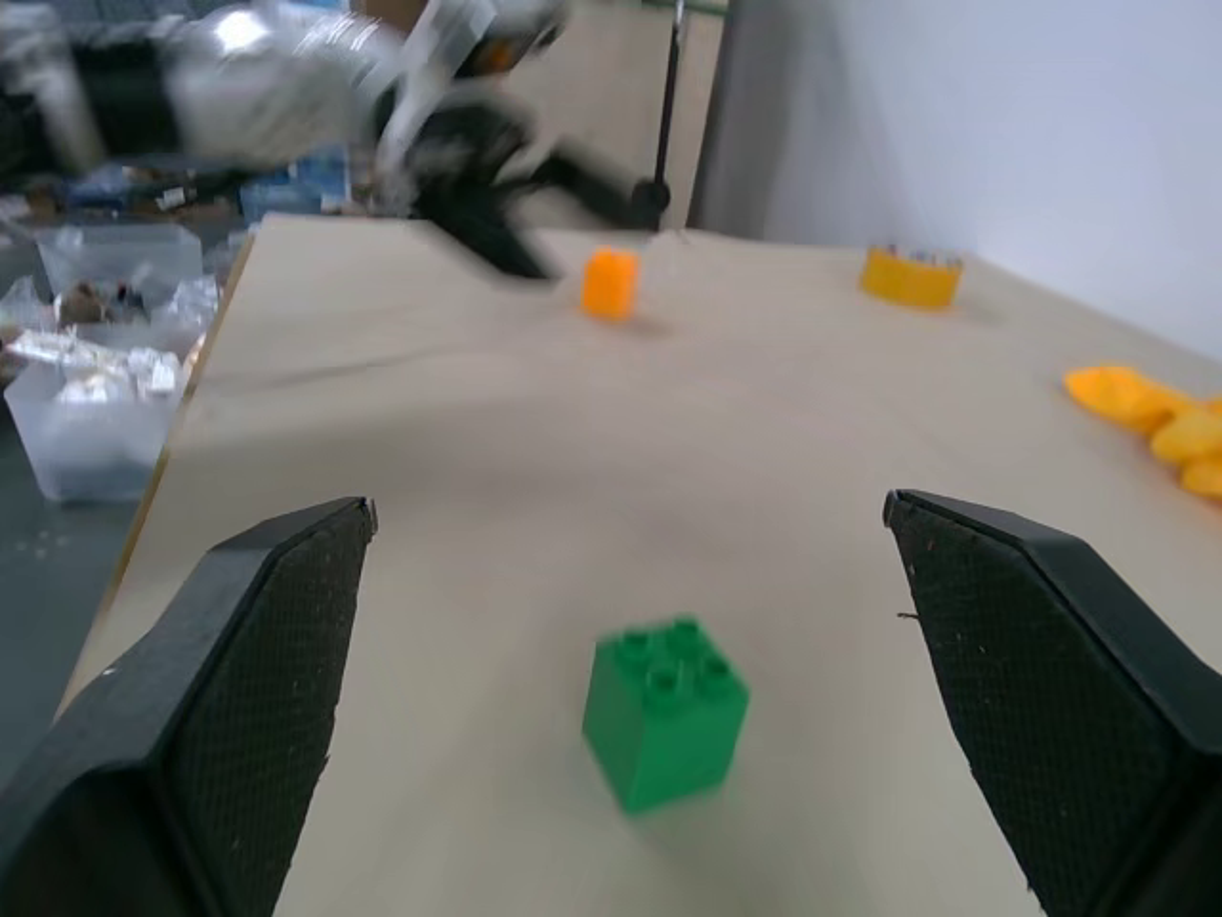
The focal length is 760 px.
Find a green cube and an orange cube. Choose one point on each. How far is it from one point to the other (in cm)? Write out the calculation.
Green cube: pixel (667, 711), depth ~ 19.1 cm
Orange cube: pixel (608, 281), depth ~ 53.4 cm
Gap in the image plane ~ 18.8 cm
Depth gap = 53.4 - 19.1 = 34.3 cm
Total distance = sqrt(gap in the image plane**2 + depth gap**2) = sqrt(18.8**2 + 34.3**2) = 39.1 cm
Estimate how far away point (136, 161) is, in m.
0.333
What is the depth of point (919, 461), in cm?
40.9
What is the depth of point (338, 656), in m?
0.090
